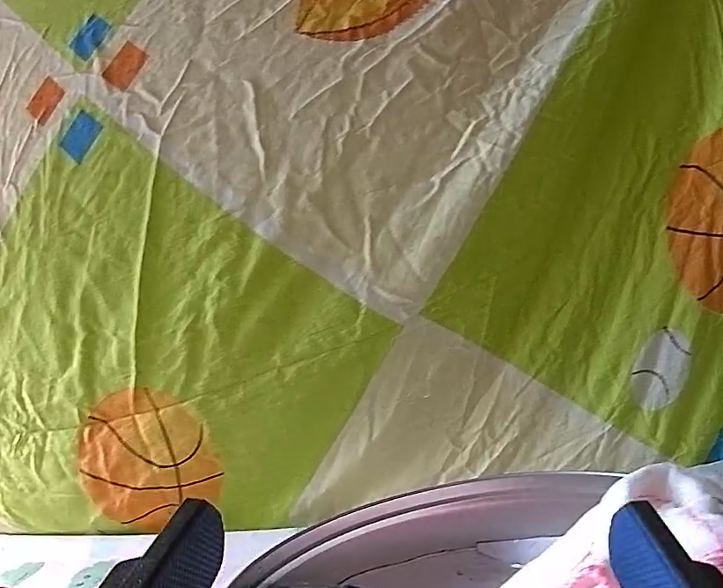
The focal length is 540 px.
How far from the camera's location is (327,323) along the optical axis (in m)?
0.418

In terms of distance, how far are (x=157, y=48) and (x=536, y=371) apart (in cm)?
43.2

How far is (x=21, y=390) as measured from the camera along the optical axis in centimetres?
43.8

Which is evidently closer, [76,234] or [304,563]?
[304,563]

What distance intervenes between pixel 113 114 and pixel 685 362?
54.1 cm

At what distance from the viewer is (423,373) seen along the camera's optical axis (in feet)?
1.416

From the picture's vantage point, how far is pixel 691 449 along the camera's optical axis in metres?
0.407

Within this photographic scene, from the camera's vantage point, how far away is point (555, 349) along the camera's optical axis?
0.427m

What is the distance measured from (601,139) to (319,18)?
0.838ft

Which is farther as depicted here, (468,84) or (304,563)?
(468,84)

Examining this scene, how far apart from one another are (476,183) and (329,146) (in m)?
0.116

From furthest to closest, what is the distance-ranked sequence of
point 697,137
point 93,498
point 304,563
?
point 93,498, point 697,137, point 304,563

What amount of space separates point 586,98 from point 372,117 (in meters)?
0.175

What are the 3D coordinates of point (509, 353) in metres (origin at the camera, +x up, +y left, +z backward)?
(-0.048, -0.121, -0.432)

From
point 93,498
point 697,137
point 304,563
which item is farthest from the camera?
point 93,498

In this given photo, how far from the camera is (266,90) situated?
41.1 cm

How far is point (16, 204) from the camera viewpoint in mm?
431

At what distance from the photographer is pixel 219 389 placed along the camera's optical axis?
1.395 ft

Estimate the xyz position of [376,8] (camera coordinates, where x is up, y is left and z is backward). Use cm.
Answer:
(23.7, -0.7, -40.5)

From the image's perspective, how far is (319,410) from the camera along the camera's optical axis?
432 mm

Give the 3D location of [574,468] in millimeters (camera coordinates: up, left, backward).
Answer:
(-149, -183, -423)

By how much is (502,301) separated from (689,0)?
352mm
